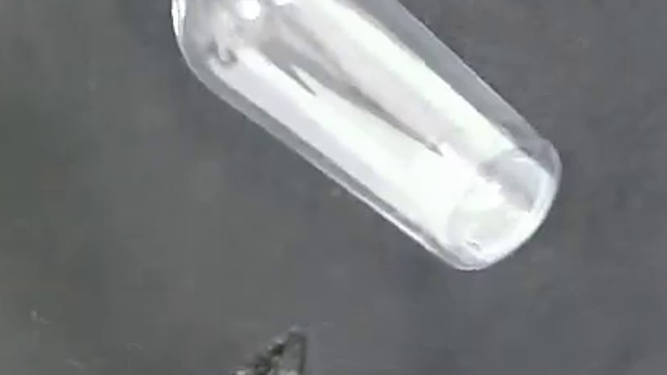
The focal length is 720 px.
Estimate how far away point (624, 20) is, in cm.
21.2
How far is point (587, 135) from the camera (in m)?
0.23
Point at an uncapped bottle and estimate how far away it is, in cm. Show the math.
Pixel: (353, 98)
Opposite edges: (274, 136), (394, 0)
Size in pixels = sqrt((394 - 274)^2 + (136 - 0)^2) = 181 px
Physical size ≈ 4.9 cm
Distance = focal length * physical size / size in pixels = 720 * 4.9 / 181 = 19.5 cm
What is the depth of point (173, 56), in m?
0.19
